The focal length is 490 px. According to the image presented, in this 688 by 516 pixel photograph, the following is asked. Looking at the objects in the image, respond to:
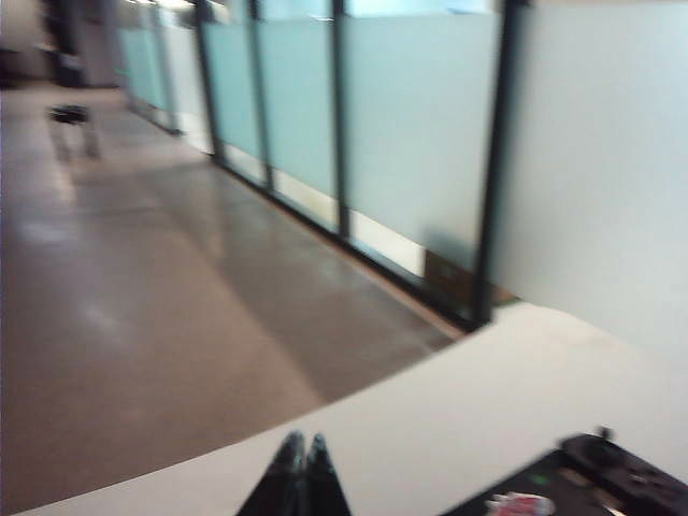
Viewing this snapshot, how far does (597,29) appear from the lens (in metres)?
1.219

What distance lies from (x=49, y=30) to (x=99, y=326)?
5.536 meters

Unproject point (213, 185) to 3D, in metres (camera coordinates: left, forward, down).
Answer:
(1.099, 3.842, -0.582)

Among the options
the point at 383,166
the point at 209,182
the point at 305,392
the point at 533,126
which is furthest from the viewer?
the point at 209,182

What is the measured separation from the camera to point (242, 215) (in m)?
3.258

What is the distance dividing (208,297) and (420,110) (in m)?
1.241

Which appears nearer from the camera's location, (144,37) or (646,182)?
(646,182)

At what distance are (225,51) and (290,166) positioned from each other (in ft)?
3.705

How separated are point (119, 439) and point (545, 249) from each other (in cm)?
141.9

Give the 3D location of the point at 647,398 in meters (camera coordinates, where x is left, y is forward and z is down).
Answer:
(-0.308, 0.512, 0.145)

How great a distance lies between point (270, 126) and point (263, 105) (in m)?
0.139

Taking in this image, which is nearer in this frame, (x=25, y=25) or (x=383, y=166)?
(x=383, y=166)

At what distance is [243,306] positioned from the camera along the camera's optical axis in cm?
216.4

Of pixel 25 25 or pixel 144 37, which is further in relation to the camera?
pixel 25 25

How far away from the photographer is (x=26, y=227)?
9.784 ft

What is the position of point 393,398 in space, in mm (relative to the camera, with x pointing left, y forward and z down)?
(-43, 508, 145)

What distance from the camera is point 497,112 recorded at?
1.546m

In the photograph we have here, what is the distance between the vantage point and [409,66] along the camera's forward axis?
191.3 centimetres

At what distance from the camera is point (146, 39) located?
5192mm

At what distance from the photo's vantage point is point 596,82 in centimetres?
125.7

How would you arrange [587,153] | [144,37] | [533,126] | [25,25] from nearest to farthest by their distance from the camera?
1. [587,153]
2. [533,126]
3. [144,37]
4. [25,25]

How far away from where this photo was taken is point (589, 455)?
0.385 meters

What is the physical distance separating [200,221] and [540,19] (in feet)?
7.693
